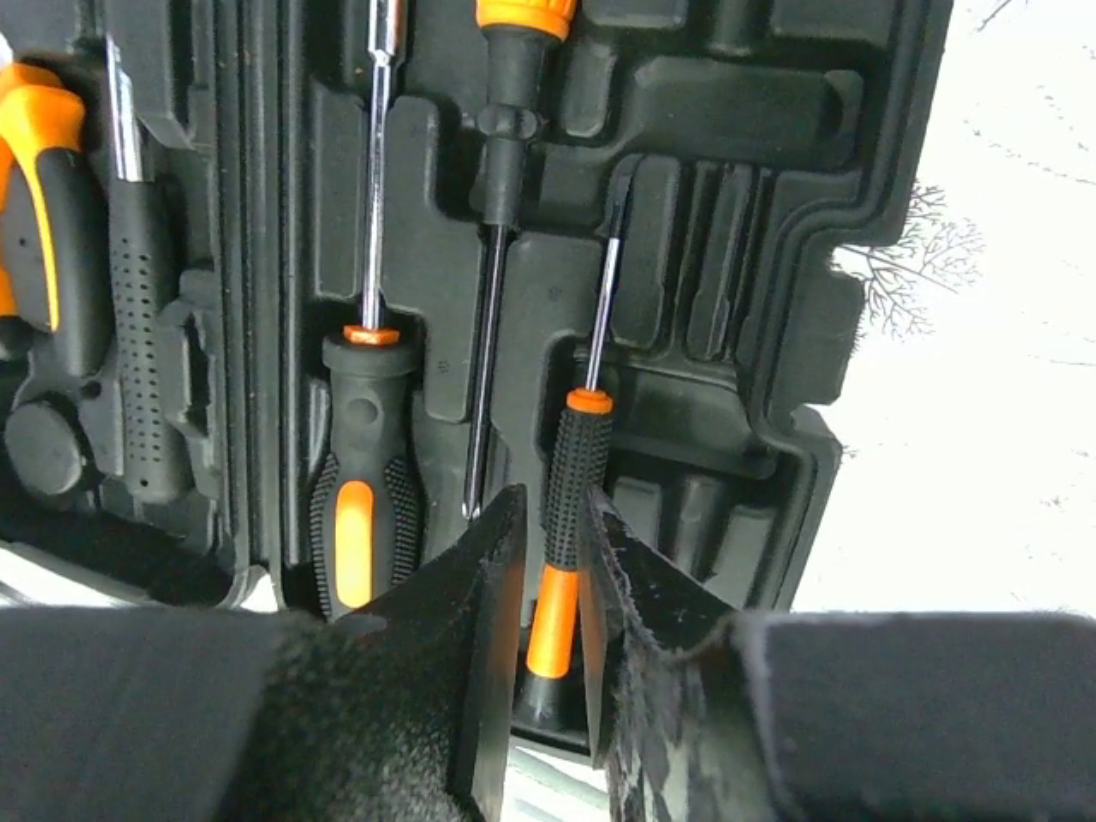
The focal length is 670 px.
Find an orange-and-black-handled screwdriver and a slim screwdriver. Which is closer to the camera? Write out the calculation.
Orange-and-black-handled screwdriver: at (579, 454), depth ≈ 16.4 cm
Slim screwdriver: at (523, 29), depth ≈ 14.0 cm
Compare the depths: 14.0 < 16.4
Answer: slim screwdriver
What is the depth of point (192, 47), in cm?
17.4
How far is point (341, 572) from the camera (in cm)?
18.8
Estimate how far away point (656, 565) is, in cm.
9.7
